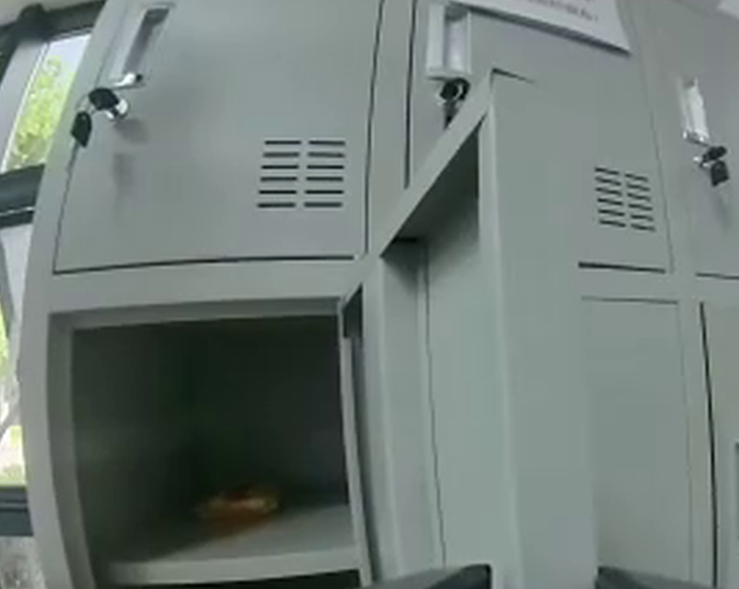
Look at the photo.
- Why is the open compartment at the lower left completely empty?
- It isn't empty; a small orange-brown item is inside.
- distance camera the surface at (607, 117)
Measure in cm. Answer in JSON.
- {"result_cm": 36.9}
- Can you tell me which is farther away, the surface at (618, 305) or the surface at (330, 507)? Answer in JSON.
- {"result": "surface at (330, 507)"}
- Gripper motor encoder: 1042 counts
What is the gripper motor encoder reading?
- 1042 counts
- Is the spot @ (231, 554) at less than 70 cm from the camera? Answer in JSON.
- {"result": true}
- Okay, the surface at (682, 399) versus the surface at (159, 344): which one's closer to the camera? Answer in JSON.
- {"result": "surface at (682, 399)"}
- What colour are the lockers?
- Grey
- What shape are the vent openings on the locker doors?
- Thin horizontal slots
